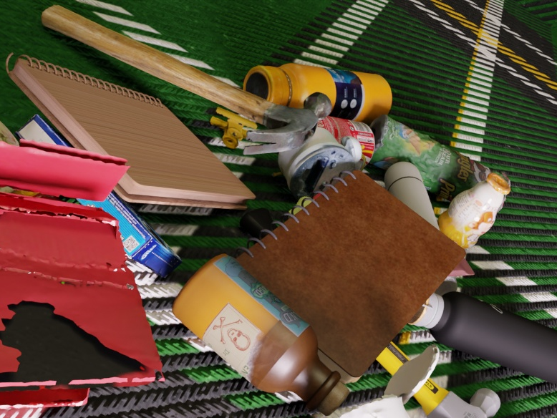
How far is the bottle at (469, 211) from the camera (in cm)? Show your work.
Edge pixels: (504, 176), (452, 240)
True span parallel to the image plane ~ 11.1 cm
Span in the image = sqrt((504 - 452)**2 + (240 - 176)**2) = 82 px
Focal length ~ 660 px
Distance from the camera = focal length * true span / span in the image = 660 * 11.1 / 82 = 89.3 cm
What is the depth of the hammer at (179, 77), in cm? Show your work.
Edge pixels: (40, 16), (312, 132)
True span parallel to the image plane ~ 33.0 cm
Span in the image = sqrt((312 - 40)**2 + (132 - 16)**2) = 296 px
Distance from the camera = focal length * true span / span in the image = 660 * 33.0 / 296 = 73.6 cm
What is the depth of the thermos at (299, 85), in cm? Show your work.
Edge pixels: (247, 72), (392, 103)
True span parallel to the image plane ~ 20.7 cm
Span in the image = sqrt((392 - 247)**2 + (103 - 72)**2) = 148 px
Distance from the camera = focal length * true span / span in the image = 660 * 20.7 / 148 = 92.3 cm
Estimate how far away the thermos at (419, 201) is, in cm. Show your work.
Edge pixels: (394, 163), (455, 290)
True span parallel to the image plane ~ 17.7 cm
Span in the image = sqrt((455 - 394)**2 + (290 - 163)**2) = 141 px
Distance from the camera = focal length * true span / span in the image = 660 * 17.7 / 141 = 82.9 cm
